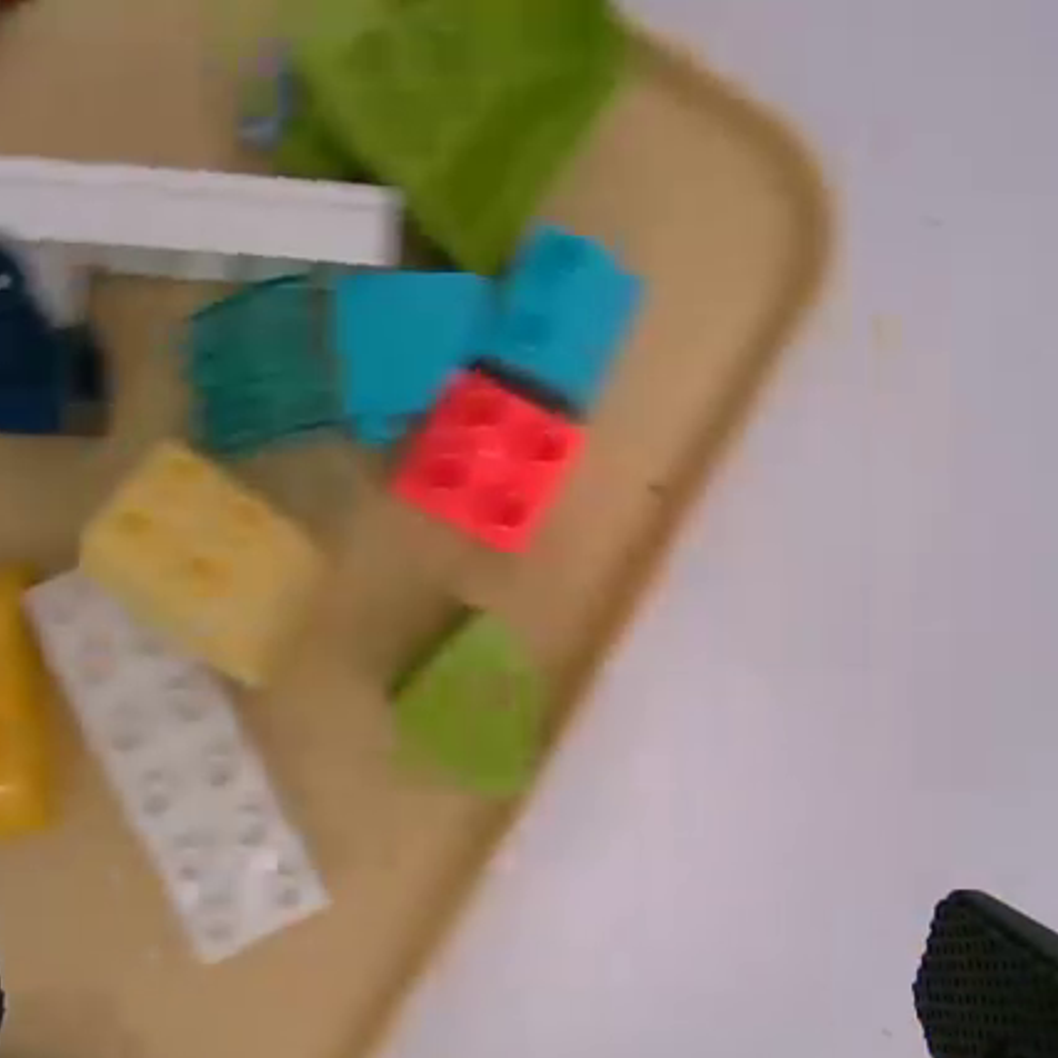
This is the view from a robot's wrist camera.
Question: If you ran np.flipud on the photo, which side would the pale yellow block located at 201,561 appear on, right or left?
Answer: left

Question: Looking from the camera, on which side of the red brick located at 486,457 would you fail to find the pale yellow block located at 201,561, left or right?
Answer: right

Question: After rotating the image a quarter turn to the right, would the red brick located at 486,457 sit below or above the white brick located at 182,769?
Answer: below

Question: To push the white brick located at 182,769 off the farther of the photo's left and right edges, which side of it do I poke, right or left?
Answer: left

